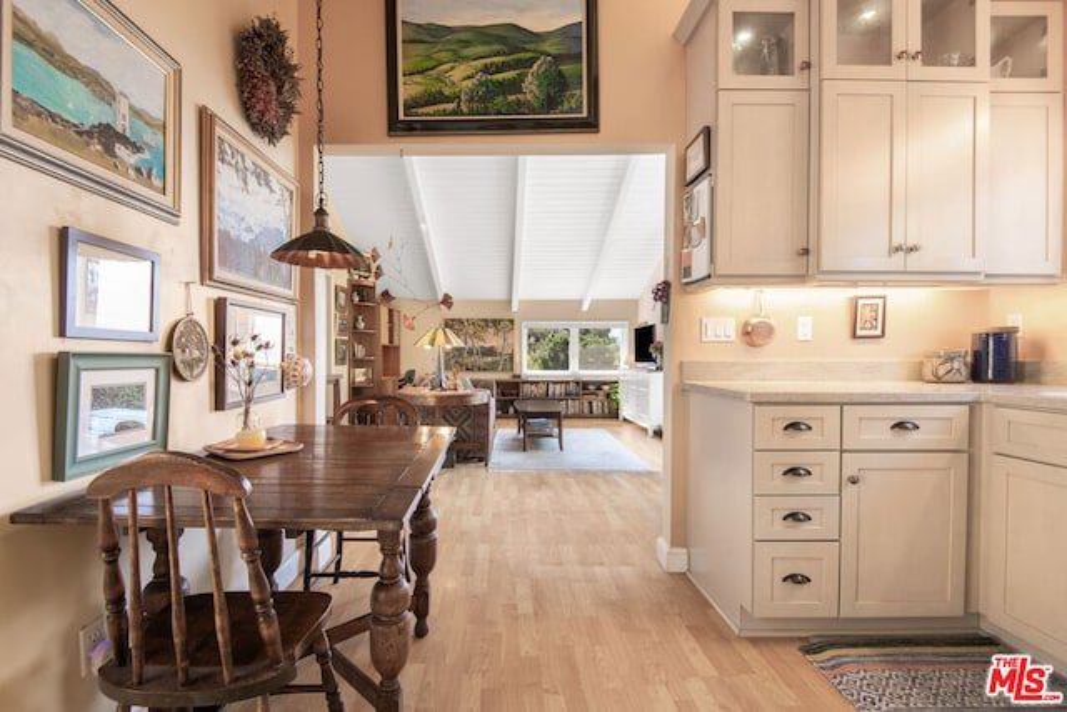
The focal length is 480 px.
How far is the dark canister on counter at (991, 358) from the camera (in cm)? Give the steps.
Edges: (995, 327), (995, 383)
Physical size ≈ 26.7 cm
Size in pixels = 383 − 327 = 56 px
Depth = focal length × physical size / size in pixels = 480 × 26.7 / 56 = 228.9 cm
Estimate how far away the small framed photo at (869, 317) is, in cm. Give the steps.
Edges: (869, 295), (869, 338)
Physical size ≈ 22.2 cm
Size in pixels = 338 − 295 = 43 px
Depth = focal length × physical size / size in pixels = 480 × 22.2 / 43 = 247.8 cm
